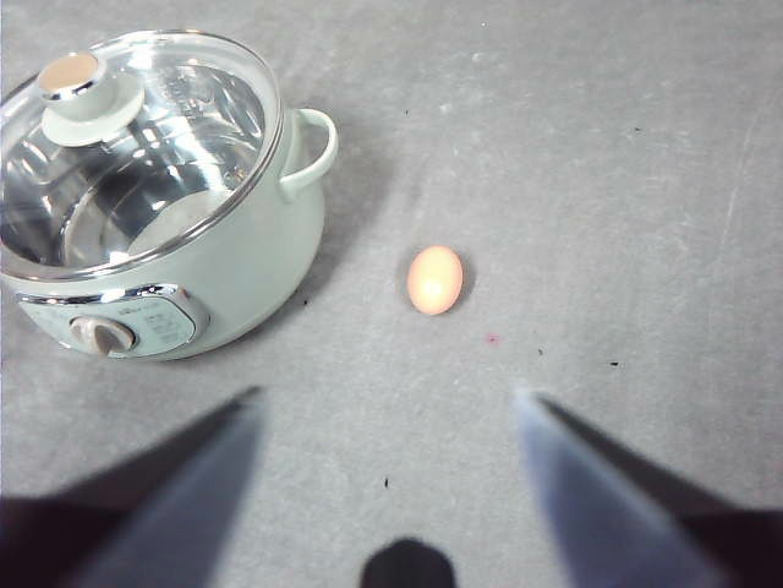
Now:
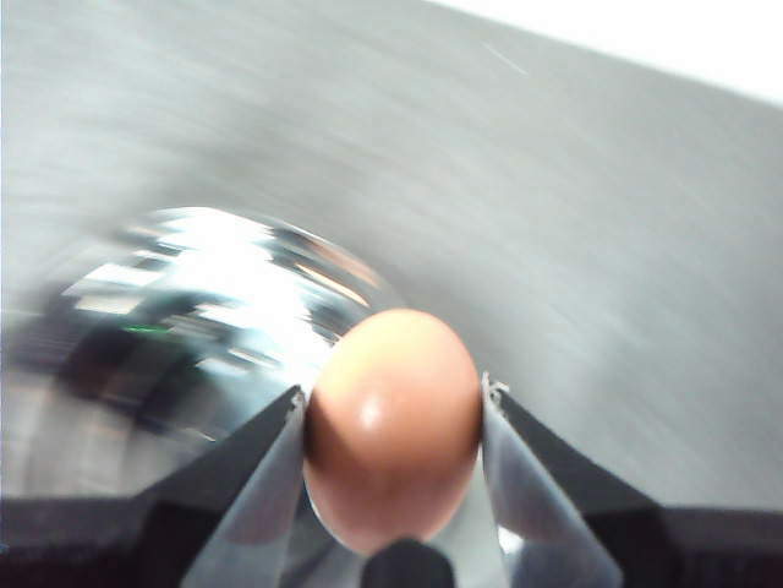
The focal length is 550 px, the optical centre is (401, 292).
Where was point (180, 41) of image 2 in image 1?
[69, 20]
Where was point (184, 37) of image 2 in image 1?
[71, 17]
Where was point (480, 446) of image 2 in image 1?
on the gripper
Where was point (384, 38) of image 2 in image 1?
out of view
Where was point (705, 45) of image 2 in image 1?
out of view
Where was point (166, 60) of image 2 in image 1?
[60, 34]
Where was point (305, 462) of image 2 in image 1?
on the gripper
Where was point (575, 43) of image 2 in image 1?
out of view
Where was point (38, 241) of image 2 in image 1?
out of view
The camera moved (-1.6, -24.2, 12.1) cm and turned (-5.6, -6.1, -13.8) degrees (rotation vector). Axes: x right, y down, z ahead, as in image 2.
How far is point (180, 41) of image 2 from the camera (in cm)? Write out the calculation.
Match in image 1: (69, 20)
Lens distortion: small
Without the rotation = (69, 20) rotated by (5.6, 6.1, 13.8) degrees = (206, -101)
Shift in y = -101 − 41 = -142 px
Pixels from centre = -101 − 292 = -393 px
Depth = (focal length × move down − pixels from centre × move ahead) / shift = (550 × (-24.2) − (-393) × 12.1) / (-142) = (-13310 − (-4755.3)) / (-142) = -8554.7 / (-142) = 60.2 cm
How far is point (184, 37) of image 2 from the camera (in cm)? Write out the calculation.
Match in image 1: (71, 17)
Lens distortion: small
Without the rotation = (71, 17) rotated by (5.6, 6.1, 13.8) degrees = (209, -104)
Shift in y = -104 − 37 = -141 px
Pixels from centre = -104 − 292 = -396 px
Depth = (focal length × move down − pixels from centre × move ahead) / shift = (550 × (-24.2) − (-396) × 12.1) / (-141) = (-13310 − (-4791.6)) / (-141) = -8518.4 / (-141) = 60.4 cm
